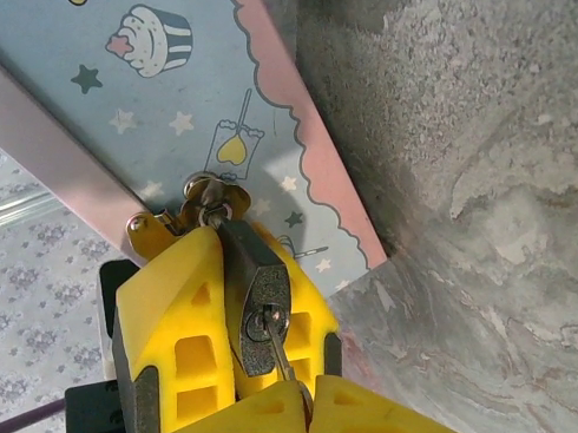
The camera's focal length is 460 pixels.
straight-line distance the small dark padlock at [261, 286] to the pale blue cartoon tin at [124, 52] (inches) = 2.6
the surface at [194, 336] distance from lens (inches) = 4.6
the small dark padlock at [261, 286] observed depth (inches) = 4.2
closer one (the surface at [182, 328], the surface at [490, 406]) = surface at [182, 328]
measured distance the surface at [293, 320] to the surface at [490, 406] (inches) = 3.2
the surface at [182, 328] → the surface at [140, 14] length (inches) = 3.0
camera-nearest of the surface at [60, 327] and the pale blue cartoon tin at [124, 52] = pale blue cartoon tin at [124, 52]
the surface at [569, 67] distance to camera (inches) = 2.9
